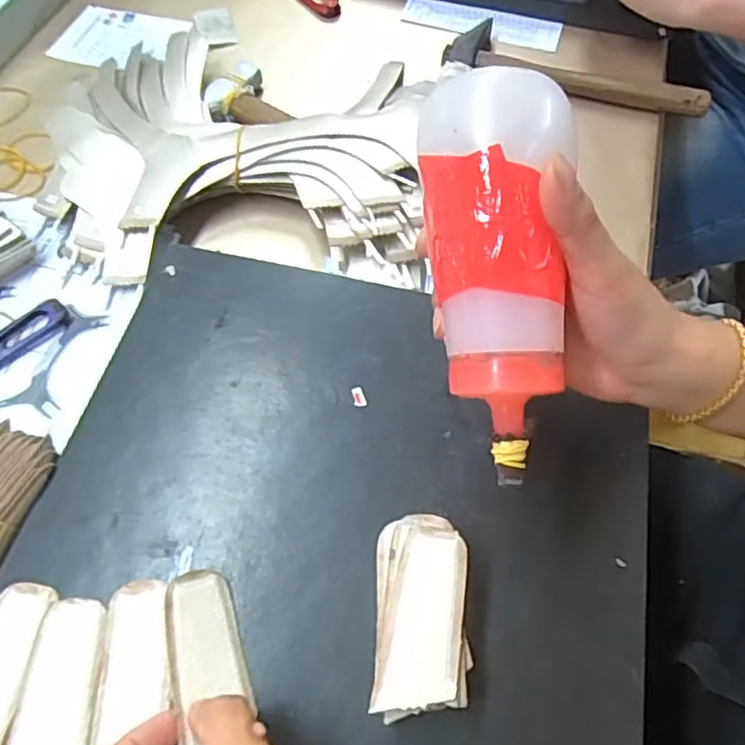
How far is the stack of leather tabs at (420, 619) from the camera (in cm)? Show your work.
Edges: (426, 514), (417, 715)
True size ~ 9.0 cm
Size in the image = sqrt((426 - 417)**2 + (715 - 514)**2) = 201 px
Focal length ~ 650 px
Distance from the camera = focal length * true size / size in the image = 650 * 9.0 / 201 = 29.1 cm
